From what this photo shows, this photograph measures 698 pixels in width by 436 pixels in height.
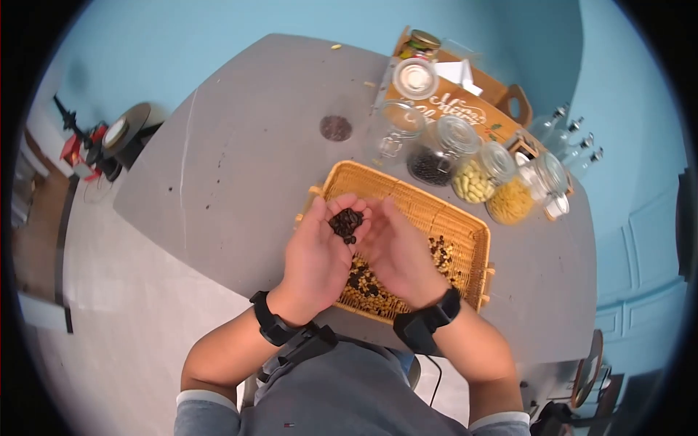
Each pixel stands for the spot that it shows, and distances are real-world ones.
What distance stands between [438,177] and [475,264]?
0.670 feet

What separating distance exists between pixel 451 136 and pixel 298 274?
348mm

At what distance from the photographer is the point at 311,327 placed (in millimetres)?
236

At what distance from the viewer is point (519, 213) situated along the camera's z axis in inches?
15.96

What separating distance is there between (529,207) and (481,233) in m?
0.166

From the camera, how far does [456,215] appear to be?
42.4 centimetres

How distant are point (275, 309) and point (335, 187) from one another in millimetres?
271

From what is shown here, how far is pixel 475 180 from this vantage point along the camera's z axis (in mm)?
436

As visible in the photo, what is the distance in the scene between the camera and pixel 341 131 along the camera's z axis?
46.8cm

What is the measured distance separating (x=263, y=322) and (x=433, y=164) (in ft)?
1.412

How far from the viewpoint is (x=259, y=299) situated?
223 mm

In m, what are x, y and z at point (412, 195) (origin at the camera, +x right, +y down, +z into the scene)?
(0.117, -0.057, 0.429)

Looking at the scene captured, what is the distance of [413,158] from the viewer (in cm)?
45.9

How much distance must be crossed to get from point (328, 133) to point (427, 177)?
234 mm

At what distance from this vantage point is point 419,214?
0.441 m

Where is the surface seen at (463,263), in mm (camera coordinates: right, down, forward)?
(230, 81, 423)

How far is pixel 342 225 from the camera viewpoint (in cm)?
27.2

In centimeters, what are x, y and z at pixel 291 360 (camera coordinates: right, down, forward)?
(-8.2, 18.2, 25.0)
